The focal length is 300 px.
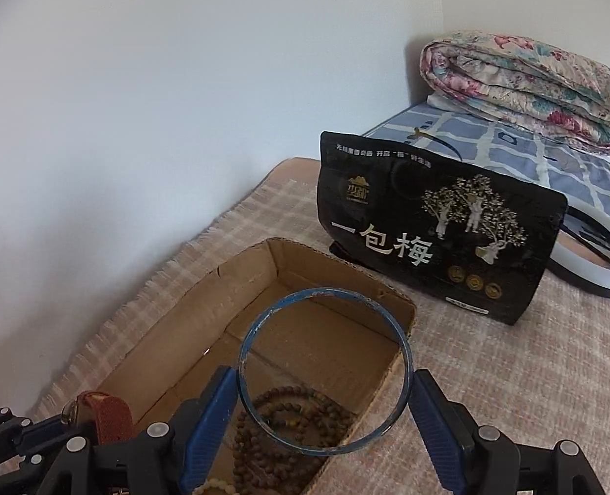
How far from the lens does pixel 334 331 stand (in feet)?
0.883

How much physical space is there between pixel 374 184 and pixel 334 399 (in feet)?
0.639

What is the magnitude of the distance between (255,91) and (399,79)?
0.601 m

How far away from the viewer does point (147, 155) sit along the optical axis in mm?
343

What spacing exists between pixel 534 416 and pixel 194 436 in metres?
0.262

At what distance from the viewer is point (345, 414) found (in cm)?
20.5

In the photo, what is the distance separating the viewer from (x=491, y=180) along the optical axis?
0.199 meters

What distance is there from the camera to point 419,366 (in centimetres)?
23.4

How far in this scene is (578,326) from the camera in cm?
22.0

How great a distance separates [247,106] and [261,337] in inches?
14.27

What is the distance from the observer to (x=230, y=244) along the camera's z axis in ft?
1.330

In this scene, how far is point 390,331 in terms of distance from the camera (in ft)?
0.822

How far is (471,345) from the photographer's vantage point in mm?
239

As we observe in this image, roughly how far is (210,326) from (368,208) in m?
0.191

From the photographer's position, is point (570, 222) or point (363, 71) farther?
point (363, 71)

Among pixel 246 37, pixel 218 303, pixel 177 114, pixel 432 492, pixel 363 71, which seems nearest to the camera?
pixel 432 492

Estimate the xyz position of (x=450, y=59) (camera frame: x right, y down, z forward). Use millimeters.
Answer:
(438, -618, 743)

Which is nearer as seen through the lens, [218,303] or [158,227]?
[218,303]

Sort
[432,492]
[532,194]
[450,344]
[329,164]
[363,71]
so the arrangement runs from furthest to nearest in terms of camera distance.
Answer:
1. [363,71]
2. [329,164]
3. [450,344]
4. [532,194]
5. [432,492]

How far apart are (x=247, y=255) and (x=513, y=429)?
0.288 meters

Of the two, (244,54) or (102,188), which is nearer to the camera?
(102,188)

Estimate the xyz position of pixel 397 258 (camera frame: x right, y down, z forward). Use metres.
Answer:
(0.093, 0.010, 0.295)

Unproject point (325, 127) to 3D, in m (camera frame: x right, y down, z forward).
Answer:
(0.042, -0.263, 0.622)
